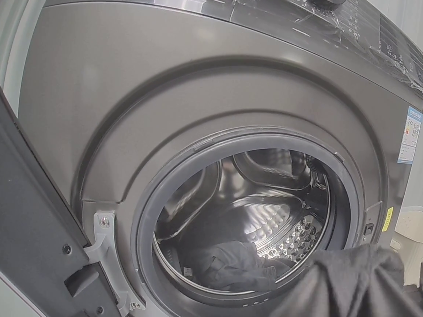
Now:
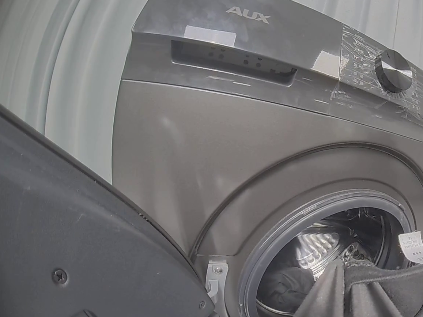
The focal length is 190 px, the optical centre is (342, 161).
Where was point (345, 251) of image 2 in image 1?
[297, 225]
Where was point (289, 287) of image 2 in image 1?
[226, 263]
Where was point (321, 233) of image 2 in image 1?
[270, 204]
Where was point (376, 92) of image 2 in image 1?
[296, 2]
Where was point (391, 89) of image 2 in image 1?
[318, 3]
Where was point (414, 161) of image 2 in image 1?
[354, 100]
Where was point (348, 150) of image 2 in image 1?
[258, 70]
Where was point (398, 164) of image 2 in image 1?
[332, 100]
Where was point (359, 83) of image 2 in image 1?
out of view
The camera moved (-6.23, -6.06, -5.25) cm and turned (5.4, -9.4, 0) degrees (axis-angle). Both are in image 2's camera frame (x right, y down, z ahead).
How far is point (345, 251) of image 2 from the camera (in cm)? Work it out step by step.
In image 1: (297, 225)
Lens distortion: too large to triangulate
Depth ~ 63.8 cm
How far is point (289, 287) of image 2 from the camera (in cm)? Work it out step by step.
In image 1: (226, 263)
Lens distortion: too large to triangulate
Depth ~ 40.5 cm
